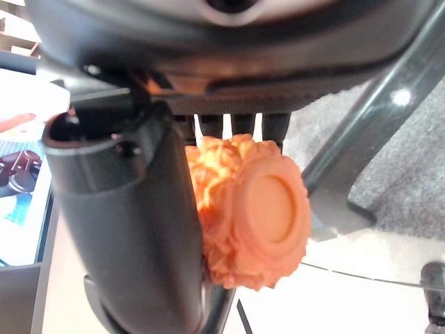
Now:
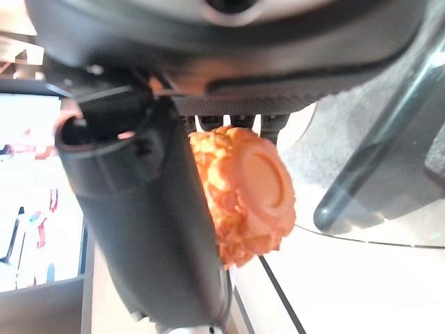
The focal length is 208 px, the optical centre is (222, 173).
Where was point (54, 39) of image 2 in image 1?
on the gripper
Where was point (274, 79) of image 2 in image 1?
on the gripper
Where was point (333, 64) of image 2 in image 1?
on the gripper
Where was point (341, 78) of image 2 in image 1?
on the gripper
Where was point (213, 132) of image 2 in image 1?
moved
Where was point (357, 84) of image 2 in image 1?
on the gripper
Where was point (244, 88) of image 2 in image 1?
on the gripper
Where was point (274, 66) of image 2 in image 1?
on the gripper
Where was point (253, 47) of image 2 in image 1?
on the gripper
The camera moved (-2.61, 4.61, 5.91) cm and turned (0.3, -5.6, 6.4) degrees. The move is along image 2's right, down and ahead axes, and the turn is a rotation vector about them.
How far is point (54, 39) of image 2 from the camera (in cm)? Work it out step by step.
Match in image 1: it moves with the camera, so can't triangulate
Estimated depth ~ 4.1 cm
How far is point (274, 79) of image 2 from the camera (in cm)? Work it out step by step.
Match in image 1: it moves with the camera, so can't triangulate
Estimated depth ~ 5.2 cm
